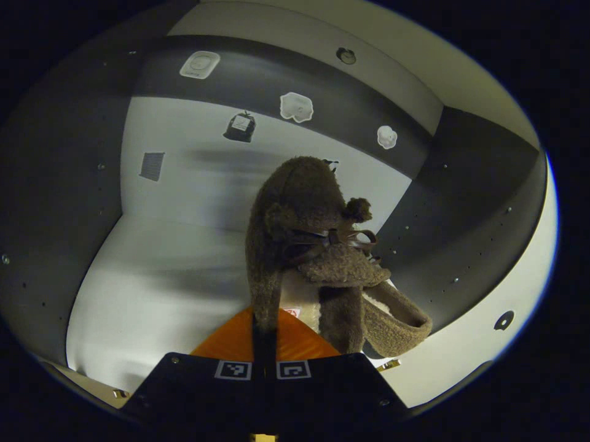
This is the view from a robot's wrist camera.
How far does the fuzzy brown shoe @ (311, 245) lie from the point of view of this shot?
Approximately 121 mm.
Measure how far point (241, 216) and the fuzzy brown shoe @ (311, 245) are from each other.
Approximately 182 mm.
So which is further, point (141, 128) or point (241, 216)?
Point (241, 216).
